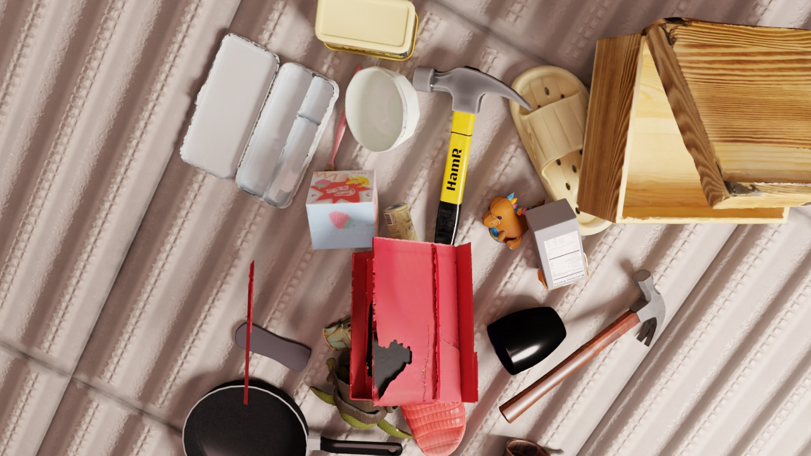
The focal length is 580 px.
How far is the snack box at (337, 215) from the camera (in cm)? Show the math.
Opposite edges: (341, 170), (341, 248)
Physical span ≈ 11.2 cm
Span in the image = 248 - 170 = 78 px
Depth = focal length · physical span / span in the image = 580 · 11.2 / 78 = 83.3 cm
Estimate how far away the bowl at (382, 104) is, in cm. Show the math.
Opposite edges: (378, 66), (378, 152)
Physical span ≈ 12.0 cm
Span in the image = 152 - 66 = 86 px
Depth = focal length · physical span / span in the image = 580 · 12.0 / 86 = 80.9 cm
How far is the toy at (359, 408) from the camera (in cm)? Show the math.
Opposite edges: (340, 351), (409, 437)
Physical span ≈ 17.0 cm
Span in the image = √((409 - 340)² + (437 - 351)²) = 110 px
Depth = focal length · physical span / span in the image = 580 · 17.0 / 110 = 89.6 cm
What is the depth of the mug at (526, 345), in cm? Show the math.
Opposite edges: (495, 352), (561, 319)
Physical span ≈ 11.4 cm
Span in the image = √((561 - 495)² + (352 - 319)²) = 74 px
Depth = focal length · physical span / span in the image = 580 · 11.4 / 74 = 89.4 cm
